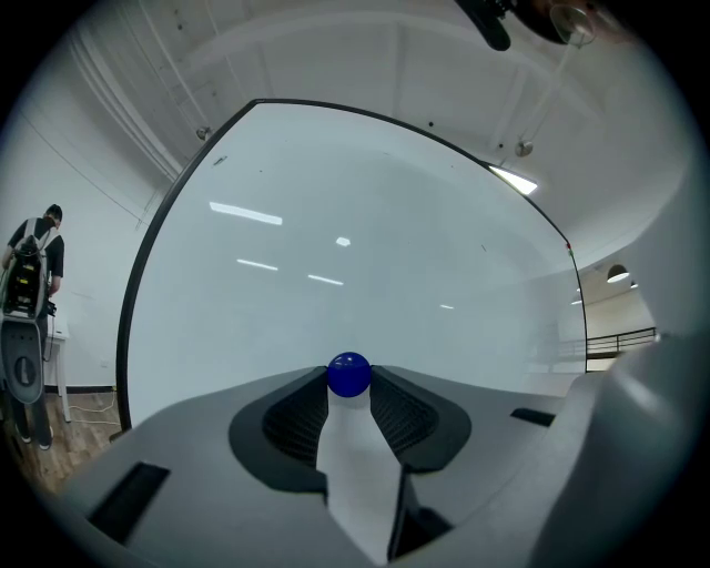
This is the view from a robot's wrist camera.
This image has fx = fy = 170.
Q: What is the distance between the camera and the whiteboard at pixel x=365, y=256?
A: 6.1 inches
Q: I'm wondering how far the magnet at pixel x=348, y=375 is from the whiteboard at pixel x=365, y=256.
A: 4.0 inches
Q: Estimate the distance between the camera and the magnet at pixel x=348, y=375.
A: 4.0 inches
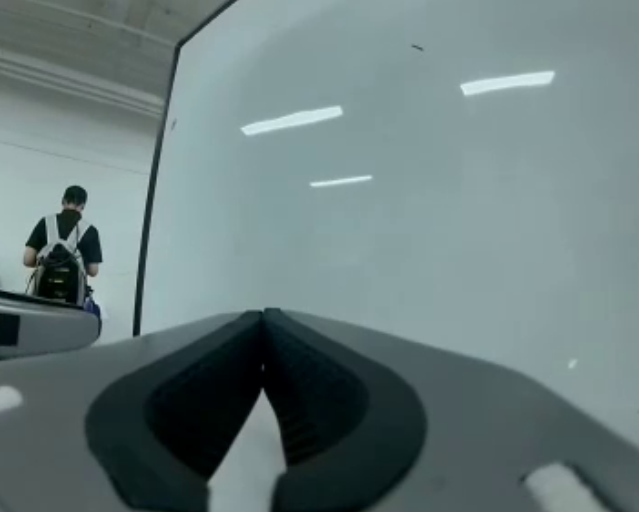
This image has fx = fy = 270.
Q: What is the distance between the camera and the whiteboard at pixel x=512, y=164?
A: 6.0 inches
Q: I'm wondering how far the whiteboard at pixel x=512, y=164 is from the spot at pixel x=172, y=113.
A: 18.5 inches
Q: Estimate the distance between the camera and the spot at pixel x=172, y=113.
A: 14.8 inches
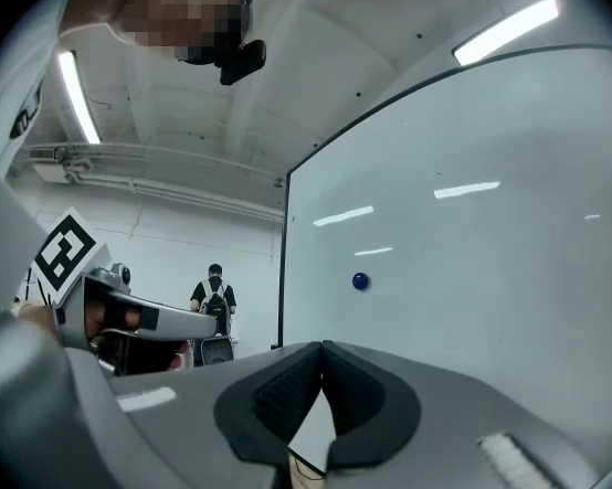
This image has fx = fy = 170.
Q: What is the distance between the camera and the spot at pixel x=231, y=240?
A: 111.7 inches
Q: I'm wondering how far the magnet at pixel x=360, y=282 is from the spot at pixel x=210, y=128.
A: 131.1 inches
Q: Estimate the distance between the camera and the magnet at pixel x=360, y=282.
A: 10.6 inches
